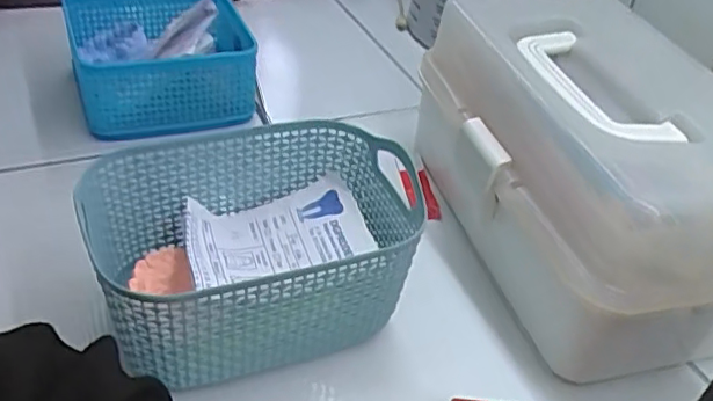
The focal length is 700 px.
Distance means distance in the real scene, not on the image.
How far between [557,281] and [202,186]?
0.692 ft

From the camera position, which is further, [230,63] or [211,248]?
[230,63]

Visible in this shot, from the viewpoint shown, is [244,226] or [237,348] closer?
[237,348]

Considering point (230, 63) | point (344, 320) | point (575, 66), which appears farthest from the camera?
point (230, 63)

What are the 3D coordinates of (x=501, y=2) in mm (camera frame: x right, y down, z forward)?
(100, -135, 481)

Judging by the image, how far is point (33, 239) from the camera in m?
0.418

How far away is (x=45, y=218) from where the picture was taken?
0.412 m

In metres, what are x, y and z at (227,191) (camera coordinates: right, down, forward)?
(-0.078, -0.005, 0.423)

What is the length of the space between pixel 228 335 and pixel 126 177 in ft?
0.369

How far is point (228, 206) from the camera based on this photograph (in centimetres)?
43.1

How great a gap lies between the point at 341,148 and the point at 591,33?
0.184 metres

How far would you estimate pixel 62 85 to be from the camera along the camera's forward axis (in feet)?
1.779

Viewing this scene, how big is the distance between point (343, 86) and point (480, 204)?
680 mm

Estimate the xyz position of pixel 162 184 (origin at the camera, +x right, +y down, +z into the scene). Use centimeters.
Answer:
(-11.0, -0.9, 39.7)

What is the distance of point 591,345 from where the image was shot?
0.363m

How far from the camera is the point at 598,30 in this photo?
459 millimetres

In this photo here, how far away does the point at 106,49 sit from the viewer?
1.873 feet

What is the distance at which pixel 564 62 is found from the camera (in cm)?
45.7

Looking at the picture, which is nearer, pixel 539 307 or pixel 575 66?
pixel 539 307

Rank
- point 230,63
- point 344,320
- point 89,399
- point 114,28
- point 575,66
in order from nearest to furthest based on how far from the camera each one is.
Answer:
point 89,399, point 344,320, point 575,66, point 230,63, point 114,28

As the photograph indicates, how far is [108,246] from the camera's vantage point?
0.396 metres

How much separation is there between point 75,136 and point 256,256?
224mm

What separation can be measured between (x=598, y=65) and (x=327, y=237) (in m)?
0.216
